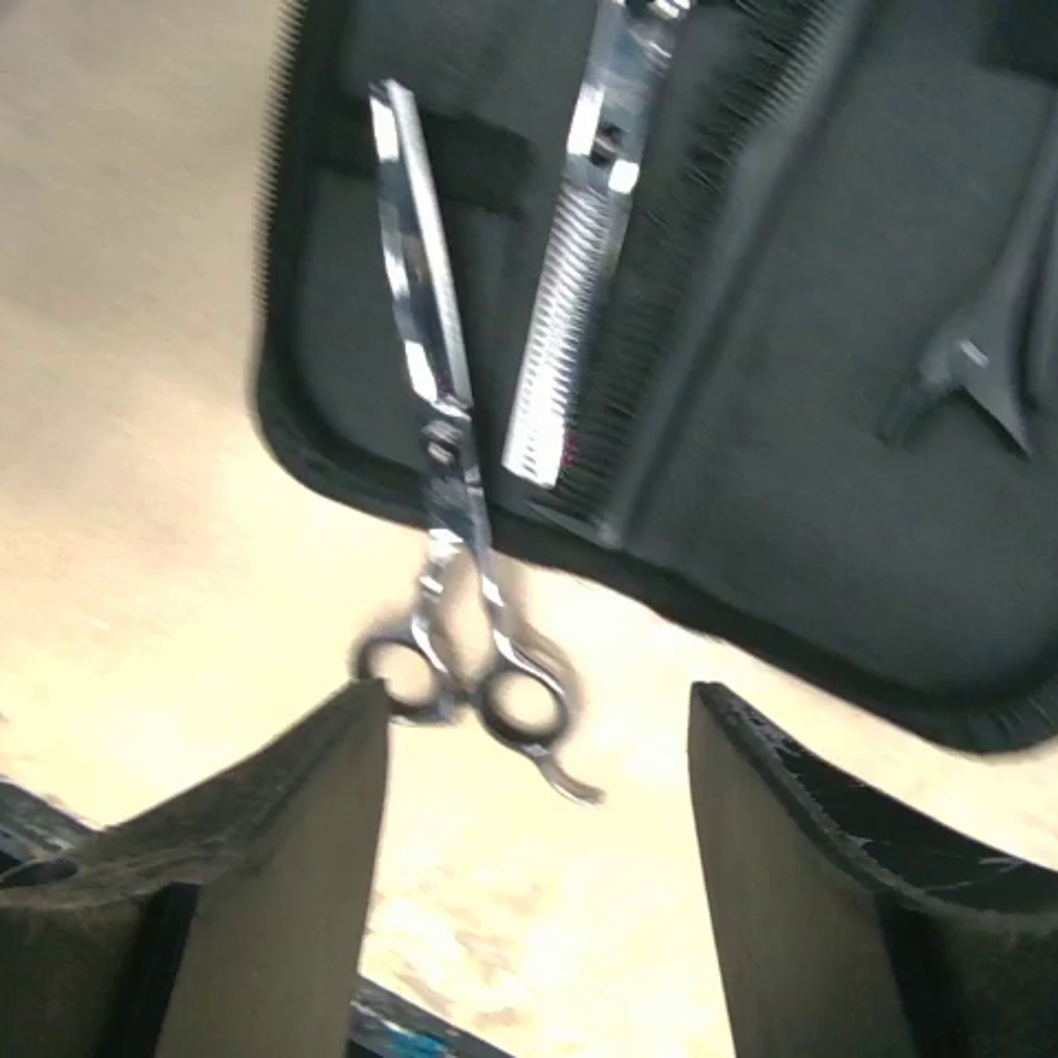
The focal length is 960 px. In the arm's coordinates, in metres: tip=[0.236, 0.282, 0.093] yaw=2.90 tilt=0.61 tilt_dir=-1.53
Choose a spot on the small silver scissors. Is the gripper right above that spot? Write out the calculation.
Small silver scissors: at (419, 274)
Where the gripper would land: (602, 584)
Offset right in the picture ~ -0.038 m
Offset up in the picture ~ 0.068 m
Picture right, in the arm's axes = (cos(yaw), sin(yaw)) = (cos(2.90), sin(2.90)) = (-0.971, 0.239)
Picture up, in the arm's axes = (-sin(yaw), cos(yaw)) = (-0.239, -0.971)
Move = offset right * picture right + offset up * picture up = -0.038 * (-0.971, 0.239) + 0.068 * (-0.239, -0.971) = (0.021, -0.075) m
Goal = tip + move = (0.236, 0.282) + (0.021, -0.075) = (0.257, 0.207) m
Distance to move = sqrt(0.021**2 + (-0.075)**2) = 0.078 m
Lined up (within 0.02 m)? 0.078 >= 0.02, so no
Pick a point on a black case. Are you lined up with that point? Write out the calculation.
Black case: at (940, 571)
Where the gripper would land: (602, 584)
Offset right in the picture ~ 0.070 m
Offset up in the picture ~ 0.010 m
Picture right, in the arm's axes = (cos(yaw), sin(yaw)) = (cos(2.90), sin(2.90)) = (-0.971, 0.239)
Picture up, in the arm's axes = (-sin(yaw), cos(yaw)) = (-0.239, -0.971)
Move = offset right * picture right + offset up * picture up = 0.070 * (-0.971, 0.239) + 0.010 * (-0.239, -0.971) = (-0.070, 0.007) m
Goal = tip + move = (0.236, 0.282) + (-0.070, 0.007) = (0.166, 0.289) m
Distance to move = sqrt((-0.070)**2 + 0.007**2) = 0.070 m
Lined up (within 0.02 m)? 0.070 >= 0.02, so no
